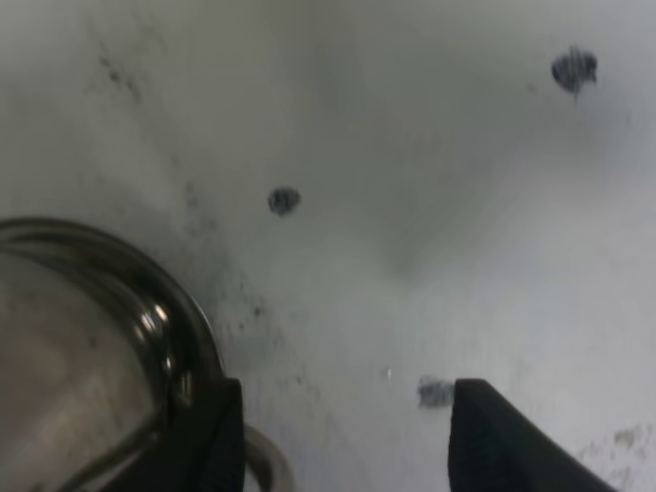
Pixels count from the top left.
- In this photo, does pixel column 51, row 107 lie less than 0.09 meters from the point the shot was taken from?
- Nope
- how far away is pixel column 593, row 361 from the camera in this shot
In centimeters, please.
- It's 17.8 centimeters away.
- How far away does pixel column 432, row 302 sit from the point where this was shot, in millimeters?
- About 179 millimeters.
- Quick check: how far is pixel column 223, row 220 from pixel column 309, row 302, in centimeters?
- ~3.4 centimeters
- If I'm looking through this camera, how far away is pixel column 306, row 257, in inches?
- Somewhere near 7.1 inches.
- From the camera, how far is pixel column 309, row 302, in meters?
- About 0.181 meters from the camera.
